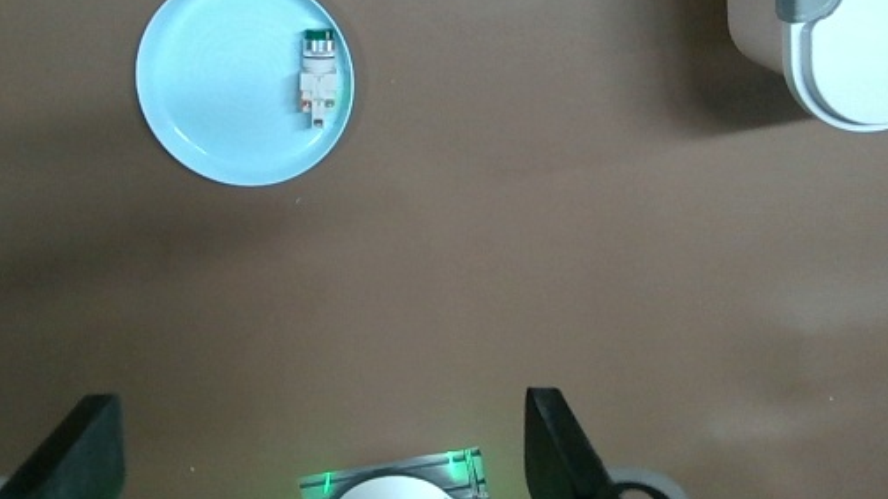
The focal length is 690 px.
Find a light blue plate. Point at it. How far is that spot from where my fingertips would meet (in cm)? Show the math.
Where the fingertips would meet: at (327, 406), depth ≈ 16.4 cm
Light blue plate: at (221, 43), depth ≈ 58.5 cm
Ahead = object depth - fingertip depth = 58.5 - 16.4 = 42.1 cm
Right of the fingertips ≈ -11.8 cm
Down from the fingertips ≈ -15.2 cm
Straight-line distance = √(ahead² + right² + down²) = √(42.1² + (-11.8)² + (-15.2)²) = 46.3 cm
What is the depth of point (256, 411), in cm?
69.7
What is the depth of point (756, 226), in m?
0.643
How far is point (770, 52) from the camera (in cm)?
49.0
